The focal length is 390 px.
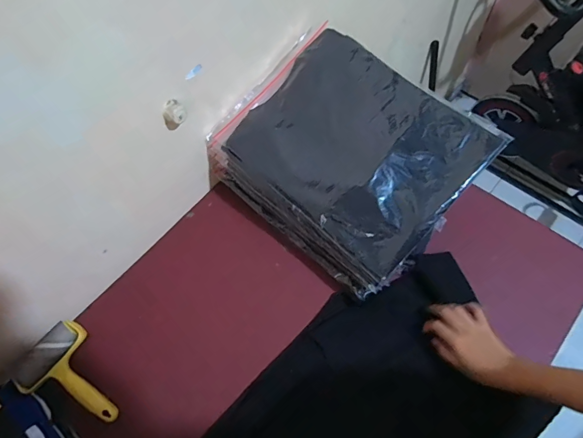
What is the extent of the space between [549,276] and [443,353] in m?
0.252

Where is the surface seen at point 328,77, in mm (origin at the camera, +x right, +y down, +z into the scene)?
(61, -236, 647)

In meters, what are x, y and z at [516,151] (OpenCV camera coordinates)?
(0.933, -0.280, 1.606)

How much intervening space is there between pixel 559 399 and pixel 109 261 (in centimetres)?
68.3

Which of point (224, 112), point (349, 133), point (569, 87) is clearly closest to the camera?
point (349, 133)

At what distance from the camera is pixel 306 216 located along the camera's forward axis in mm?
612

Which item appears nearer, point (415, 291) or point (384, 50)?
point (415, 291)

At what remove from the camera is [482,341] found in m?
0.555

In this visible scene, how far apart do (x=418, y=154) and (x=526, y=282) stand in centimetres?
31.7

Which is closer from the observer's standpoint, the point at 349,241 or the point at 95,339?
the point at 349,241

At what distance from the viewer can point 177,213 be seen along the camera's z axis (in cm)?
72.5

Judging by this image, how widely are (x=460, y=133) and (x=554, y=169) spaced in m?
1.217

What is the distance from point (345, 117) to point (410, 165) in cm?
13.1

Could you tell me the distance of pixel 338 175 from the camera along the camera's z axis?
0.603 meters

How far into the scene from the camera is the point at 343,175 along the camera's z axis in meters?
0.601

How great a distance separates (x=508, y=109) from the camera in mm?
1486

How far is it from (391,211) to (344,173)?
9.3 cm

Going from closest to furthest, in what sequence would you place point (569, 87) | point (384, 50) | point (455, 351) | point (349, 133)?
point (455, 351) < point (349, 133) < point (384, 50) < point (569, 87)

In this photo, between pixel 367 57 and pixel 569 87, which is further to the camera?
pixel 569 87

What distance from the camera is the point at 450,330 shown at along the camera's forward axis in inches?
22.57

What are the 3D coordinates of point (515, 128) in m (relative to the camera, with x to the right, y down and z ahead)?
(0.876, -0.353, 1.511)

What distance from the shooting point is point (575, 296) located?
645 millimetres

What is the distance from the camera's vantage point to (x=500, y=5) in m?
1.546
